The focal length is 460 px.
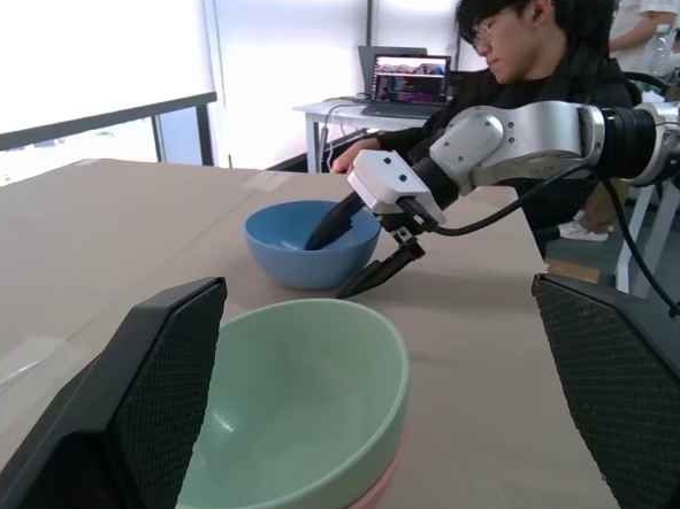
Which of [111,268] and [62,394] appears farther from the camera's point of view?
[111,268]

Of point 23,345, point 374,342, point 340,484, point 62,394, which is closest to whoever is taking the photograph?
point 62,394

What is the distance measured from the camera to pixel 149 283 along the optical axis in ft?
1.434

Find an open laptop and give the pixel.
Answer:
(410,79)

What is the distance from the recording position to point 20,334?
0.365 metres

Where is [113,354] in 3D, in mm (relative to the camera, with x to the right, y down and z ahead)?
(-34, 15, 67)

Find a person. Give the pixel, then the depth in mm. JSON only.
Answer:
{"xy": [522, 54], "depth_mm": 888}

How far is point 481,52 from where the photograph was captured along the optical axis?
0.907 m

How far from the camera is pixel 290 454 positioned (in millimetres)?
250

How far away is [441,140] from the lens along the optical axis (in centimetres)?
37.7

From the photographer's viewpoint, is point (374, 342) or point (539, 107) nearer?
point (374, 342)

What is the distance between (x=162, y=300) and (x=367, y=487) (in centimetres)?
13.6

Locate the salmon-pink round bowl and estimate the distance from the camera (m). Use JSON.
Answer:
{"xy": [367, 504], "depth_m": 0.183}

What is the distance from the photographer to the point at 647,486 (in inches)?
2.59

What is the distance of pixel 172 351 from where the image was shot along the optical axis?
7.2 centimetres

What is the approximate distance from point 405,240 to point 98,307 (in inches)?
10.92

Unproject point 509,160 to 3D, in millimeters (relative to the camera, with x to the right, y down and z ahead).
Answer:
(135, -76, 360)

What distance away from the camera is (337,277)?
0.411 m

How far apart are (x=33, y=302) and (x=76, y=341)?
92 mm
